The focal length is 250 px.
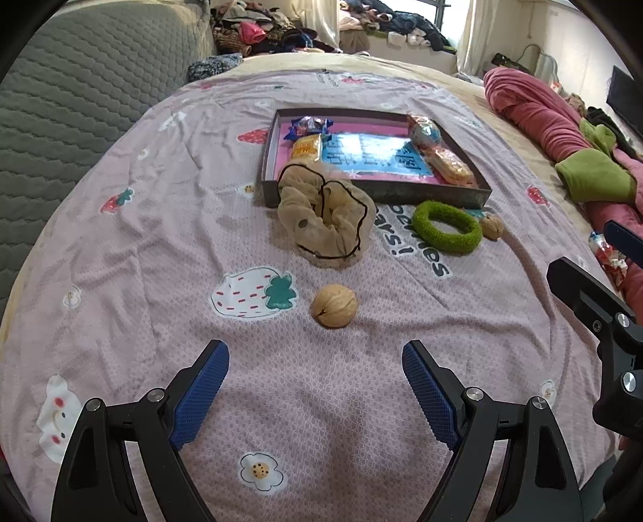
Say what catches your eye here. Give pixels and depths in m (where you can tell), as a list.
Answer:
- gauzy beige scrunchie (326,217): 0.239 m
- fuzzy green ring (447,227)
- pink patterned sheet (120,257): 0.215 m

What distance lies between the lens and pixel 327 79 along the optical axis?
0.592m

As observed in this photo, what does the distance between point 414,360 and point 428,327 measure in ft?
0.315

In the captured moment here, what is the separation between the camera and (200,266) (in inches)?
8.40

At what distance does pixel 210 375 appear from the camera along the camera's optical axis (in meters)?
0.088

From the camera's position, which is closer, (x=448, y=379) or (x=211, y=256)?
(x=448, y=379)

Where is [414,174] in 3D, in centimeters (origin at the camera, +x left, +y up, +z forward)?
(-13.3, 12.5, 32.4)

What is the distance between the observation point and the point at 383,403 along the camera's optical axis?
147mm

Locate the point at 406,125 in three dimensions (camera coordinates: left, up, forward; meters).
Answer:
(-0.165, 0.265, 0.413)

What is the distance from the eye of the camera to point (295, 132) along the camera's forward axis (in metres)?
0.348

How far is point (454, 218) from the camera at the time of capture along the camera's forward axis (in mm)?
259

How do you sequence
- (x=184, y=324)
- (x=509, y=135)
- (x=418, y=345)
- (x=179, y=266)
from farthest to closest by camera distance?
(x=509, y=135) → (x=179, y=266) → (x=184, y=324) → (x=418, y=345)

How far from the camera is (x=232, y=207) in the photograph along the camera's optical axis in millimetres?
266

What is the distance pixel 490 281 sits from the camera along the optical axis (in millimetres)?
211

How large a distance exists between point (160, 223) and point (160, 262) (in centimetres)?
6.0

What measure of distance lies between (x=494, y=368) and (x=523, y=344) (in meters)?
0.050

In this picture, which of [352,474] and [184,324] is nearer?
[352,474]

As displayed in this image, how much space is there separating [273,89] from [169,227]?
0.491m
